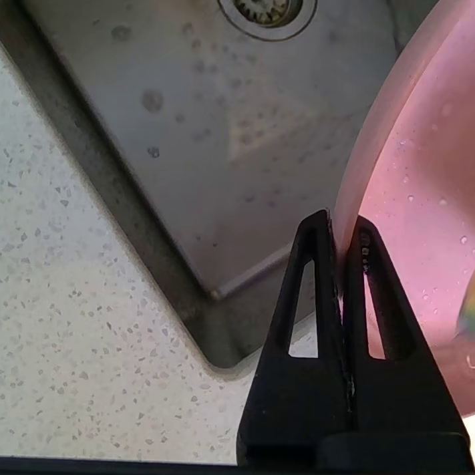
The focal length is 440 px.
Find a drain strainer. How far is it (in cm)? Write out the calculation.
Pixel: (271, 21)
Endpoints: (228, 20), (310, 20)
Size in the image = 310 - 228 = 82 px
Actual size ~ 9.7 cm
Distance from the camera = focal length * actual size / size in the image = 440 * 9.7 / 82 = 52.0 cm
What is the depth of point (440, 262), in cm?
16.8
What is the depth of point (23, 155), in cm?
23.7
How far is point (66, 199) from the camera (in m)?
0.24
